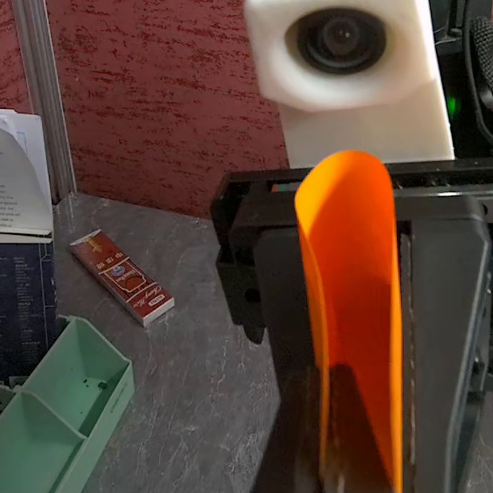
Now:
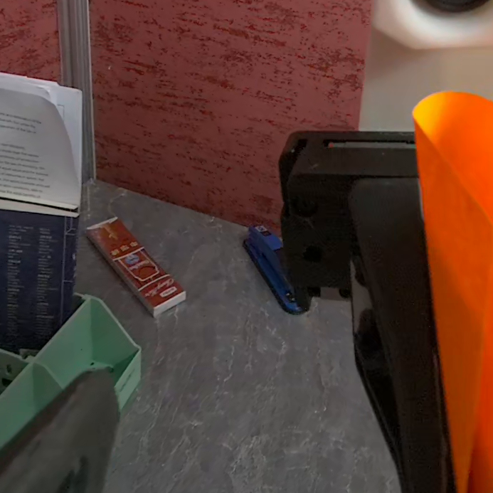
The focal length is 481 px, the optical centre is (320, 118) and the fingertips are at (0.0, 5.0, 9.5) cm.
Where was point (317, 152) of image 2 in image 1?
[259, 198]
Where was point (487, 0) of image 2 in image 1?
[373, 63]
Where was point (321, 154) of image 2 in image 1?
[264, 201]
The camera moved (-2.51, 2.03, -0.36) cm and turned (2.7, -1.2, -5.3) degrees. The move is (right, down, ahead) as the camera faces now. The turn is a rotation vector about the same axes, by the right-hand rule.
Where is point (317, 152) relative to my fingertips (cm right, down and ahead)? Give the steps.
In image 1: (259, 198)
Lens distortion: small
With the camera's turn undone = (259, 198) rotated by (-2.7, 1.2, 5.3) degrees = (260, 216)
Disparity in y = 216 − 152 = 64 px
Pixels from centre = 216 − 118 = 98 px
Depth = (focal length × move down − pixels from centre × move ahead) / disparity = (481 × 2.03 − 98 × (-0.36)) / 64 = (976.43 − (-35.28)) / 64 = 1011.71 / 64 = 15.8 cm
Right of the camera = (x − centre x) × depth / focal length = (317 − 320) × 15.8 / 481 = -0.1 cm
Down from the camera = (y − centre y) × depth / focal length = (152 − 118) × 15.8 / 481 = 1.1 cm
Offset = (right, down, depth) − fingertips = (-0.1, 1.1, 15.8) − (0.0, 5.0, 9.5) = (-0.1, -3.9, 6.3) cm
Would the fingertips close on that exact spot? no
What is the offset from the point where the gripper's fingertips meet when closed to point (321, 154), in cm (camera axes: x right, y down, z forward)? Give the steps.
In image 1: (264, 201)
Lens distortion: small
With the camera's turn undone = (264, 201) rotated by (-2.7, 1.2, 5.3) degrees = (265, 219)
Disparity in y = 219 − 154 = 65 px
Pixels from centre = 219 − 118 = 101 px
Depth = (focal length × move down − pixels from centre × move ahead) / disparity = (481 × 2.03 − 101 × (-0.36)) / 65 = (976.43 − (-36.36)) / 65 = 1012.79 / 65 = 15.6 cm
Right of the camera = (x − centre x) × depth / focal length = (321 − 320) × 15.6 / 481 = 0.0 cm
Down from the camera = (y − centre y) × depth / focal length = (154 − 118) × 15.6 / 481 = 1.2 cm
Offset = (right, down, depth) − fingertips = (0.0, 1.2, 15.6) − (0.0, 5.0, 9.5) = (0.0, -3.8, 6.1) cm
Would the fingertips close on that exact spot? no
